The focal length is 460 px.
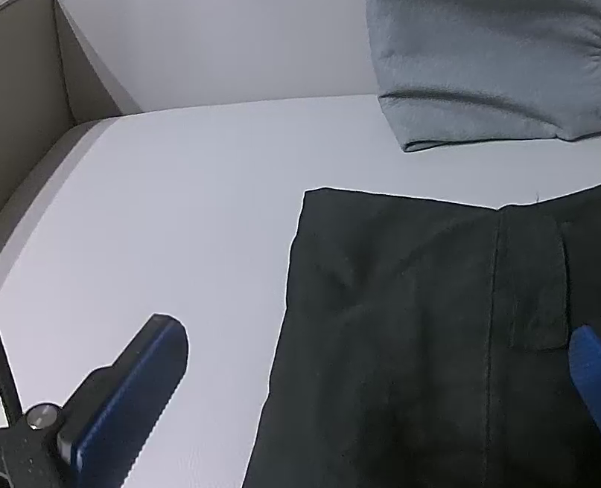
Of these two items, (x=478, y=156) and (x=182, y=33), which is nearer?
(x=478, y=156)

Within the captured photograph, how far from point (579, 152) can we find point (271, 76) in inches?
13.15

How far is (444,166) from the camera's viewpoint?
321mm

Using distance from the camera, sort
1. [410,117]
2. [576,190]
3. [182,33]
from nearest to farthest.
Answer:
[576,190] < [410,117] < [182,33]

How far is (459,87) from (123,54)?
0.439 meters

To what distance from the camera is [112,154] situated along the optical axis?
480mm

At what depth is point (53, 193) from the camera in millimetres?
443

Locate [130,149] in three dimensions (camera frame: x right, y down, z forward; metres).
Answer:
(-0.192, -0.100, 0.480)

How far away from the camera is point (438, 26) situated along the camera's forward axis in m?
0.324

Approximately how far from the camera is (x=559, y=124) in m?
0.312

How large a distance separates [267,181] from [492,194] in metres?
0.173

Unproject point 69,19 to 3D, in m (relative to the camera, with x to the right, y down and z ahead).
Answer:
(-0.342, -0.299, 0.535)

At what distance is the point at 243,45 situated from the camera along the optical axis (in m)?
0.479

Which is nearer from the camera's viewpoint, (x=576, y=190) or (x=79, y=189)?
(x=576, y=190)

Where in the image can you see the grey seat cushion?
(130, 211)

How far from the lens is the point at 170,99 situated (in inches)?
21.97

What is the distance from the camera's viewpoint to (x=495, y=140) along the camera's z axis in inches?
13.13

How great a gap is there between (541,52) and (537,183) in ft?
0.386
